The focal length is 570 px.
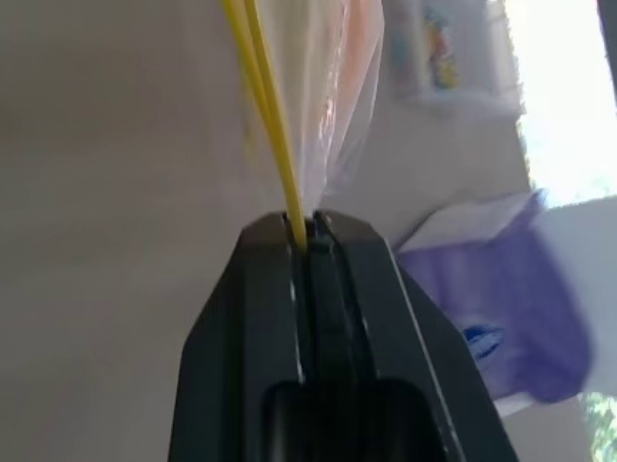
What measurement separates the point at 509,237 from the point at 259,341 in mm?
284

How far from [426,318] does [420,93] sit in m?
0.328

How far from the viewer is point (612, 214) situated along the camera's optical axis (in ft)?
1.050

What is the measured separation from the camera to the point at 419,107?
38.9cm

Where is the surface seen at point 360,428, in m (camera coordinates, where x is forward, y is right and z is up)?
(0.066, 0.006, -0.022)

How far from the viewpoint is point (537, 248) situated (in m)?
0.329

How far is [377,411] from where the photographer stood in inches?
2.51

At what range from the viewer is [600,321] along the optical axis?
33.4 centimetres

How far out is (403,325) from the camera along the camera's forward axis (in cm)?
6.8

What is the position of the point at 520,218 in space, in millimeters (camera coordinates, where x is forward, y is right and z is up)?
(341, 122, 8)

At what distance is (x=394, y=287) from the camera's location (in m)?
0.073

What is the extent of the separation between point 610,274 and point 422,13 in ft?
0.645

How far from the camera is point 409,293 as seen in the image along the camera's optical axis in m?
0.074

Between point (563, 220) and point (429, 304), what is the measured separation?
0.950 feet

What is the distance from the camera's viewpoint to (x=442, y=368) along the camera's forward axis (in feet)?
0.214

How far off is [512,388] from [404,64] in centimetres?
20.6

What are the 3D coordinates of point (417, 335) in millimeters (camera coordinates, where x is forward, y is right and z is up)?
(68, 12, -12)
